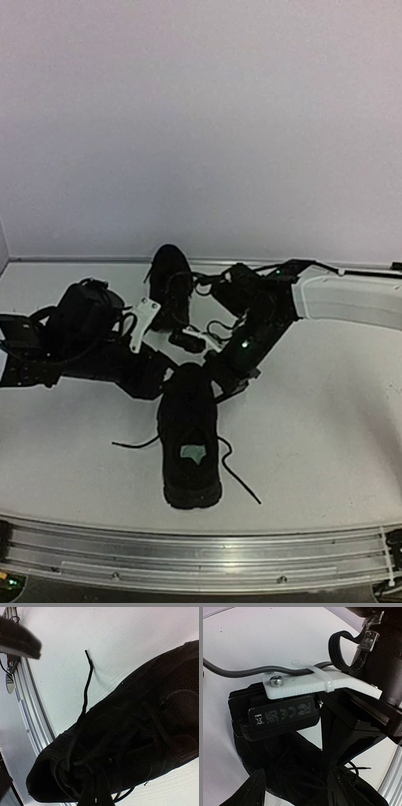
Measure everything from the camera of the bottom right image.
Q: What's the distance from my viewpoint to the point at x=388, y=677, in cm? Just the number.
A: 8.7
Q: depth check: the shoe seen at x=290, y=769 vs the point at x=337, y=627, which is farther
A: point at x=337, y=627
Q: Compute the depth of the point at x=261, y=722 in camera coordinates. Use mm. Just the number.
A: 71
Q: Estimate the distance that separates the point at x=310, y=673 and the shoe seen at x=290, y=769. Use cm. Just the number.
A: 13.2
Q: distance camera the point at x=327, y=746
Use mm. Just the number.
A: 131
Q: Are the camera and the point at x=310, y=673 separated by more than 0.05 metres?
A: Yes
